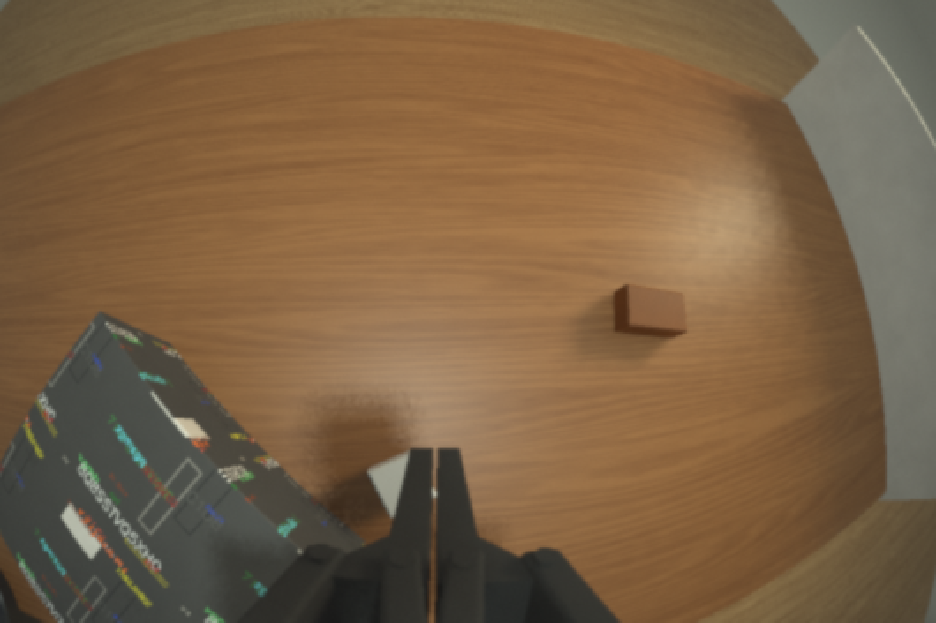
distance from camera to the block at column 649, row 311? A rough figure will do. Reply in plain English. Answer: The camera depth at the block at column 649, row 311 is 10 in.
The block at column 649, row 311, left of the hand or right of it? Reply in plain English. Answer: The block at column 649, row 311 lies to the gripper's right.
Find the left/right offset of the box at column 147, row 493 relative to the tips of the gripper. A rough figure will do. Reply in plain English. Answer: The left/right gap between the gripper fingers and the box at column 147, row 493 measures 5 in to the left.
